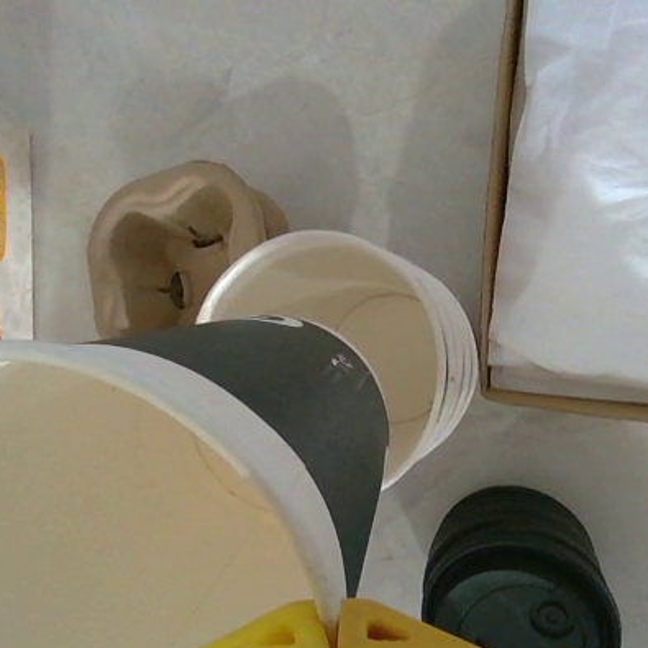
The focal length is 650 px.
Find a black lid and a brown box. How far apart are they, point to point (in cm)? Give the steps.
Black lid: pixel (514, 578), depth ≈ 28.1 cm
Brown box: pixel (634, 410), depth ≈ 29.9 cm
Difference in the image plane ≈ 9.5 cm
Depth difference = 29.9 - 28.1 = 1.8 cm
Straight-line distance = √(difference in the image plane² + depth difference²) = √(9.5² + 1.8²) = 9.7 cm
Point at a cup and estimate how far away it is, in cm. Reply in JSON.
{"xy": [61, 515], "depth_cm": 13.8}
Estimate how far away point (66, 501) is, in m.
0.139
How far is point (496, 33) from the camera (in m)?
0.343
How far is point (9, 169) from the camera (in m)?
0.443
